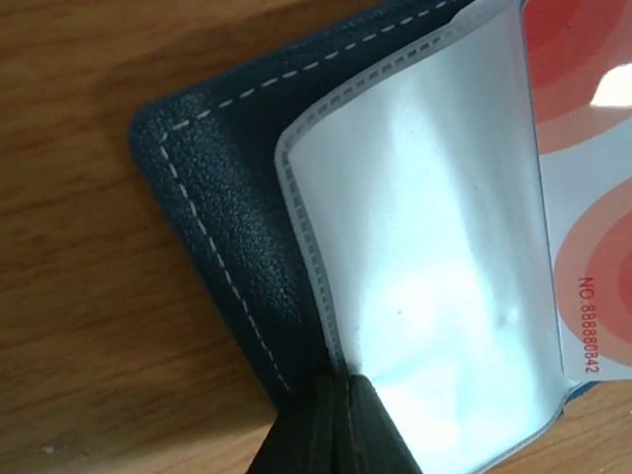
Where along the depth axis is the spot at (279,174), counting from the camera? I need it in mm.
76 millimeters
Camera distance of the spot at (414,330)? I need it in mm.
98 millimeters
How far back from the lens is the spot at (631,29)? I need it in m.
0.078 meters
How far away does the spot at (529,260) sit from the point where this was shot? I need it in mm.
102 millimeters
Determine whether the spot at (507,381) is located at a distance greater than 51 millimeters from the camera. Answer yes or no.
Yes
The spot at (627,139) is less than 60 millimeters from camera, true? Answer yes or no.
No
